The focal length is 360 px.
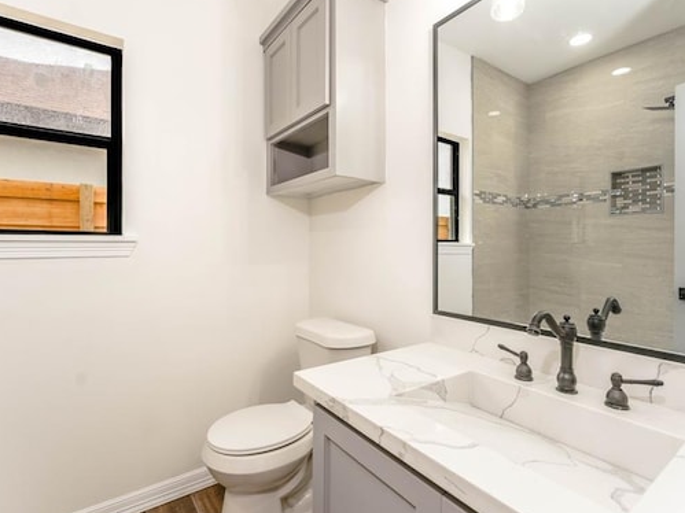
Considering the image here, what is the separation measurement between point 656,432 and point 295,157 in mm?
1894

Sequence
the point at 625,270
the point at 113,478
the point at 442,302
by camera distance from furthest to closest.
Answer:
the point at 113,478 → the point at 442,302 → the point at 625,270

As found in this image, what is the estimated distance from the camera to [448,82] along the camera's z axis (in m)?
1.36

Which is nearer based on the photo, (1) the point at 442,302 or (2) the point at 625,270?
(2) the point at 625,270

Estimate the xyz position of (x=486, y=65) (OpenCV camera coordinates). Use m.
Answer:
(0.51, -0.68, 1.27)

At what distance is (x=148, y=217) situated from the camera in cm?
170

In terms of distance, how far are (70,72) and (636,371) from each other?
2312 mm

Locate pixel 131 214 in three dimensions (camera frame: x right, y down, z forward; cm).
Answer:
(-96, -19, 165)

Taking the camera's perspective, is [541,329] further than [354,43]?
No

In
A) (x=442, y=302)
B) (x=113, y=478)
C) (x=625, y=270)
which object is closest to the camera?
(x=625, y=270)

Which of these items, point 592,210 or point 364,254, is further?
point 364,254

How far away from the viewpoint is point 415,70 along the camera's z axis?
147 centimetres

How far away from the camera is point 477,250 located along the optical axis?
1.30 metres

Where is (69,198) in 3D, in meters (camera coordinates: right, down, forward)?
(-1.24, -0.27, 1.66)

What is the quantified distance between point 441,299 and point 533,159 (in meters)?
0.59

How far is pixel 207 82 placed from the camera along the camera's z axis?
71.9 inches

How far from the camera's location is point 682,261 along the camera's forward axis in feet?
2.74

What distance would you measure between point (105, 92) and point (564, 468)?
2147 mm

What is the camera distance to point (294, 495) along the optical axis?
159 cm

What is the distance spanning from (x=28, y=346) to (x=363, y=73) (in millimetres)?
1762

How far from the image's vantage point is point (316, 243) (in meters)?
2.12

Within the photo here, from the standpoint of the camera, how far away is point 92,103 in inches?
64.2

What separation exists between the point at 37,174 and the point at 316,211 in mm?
1300
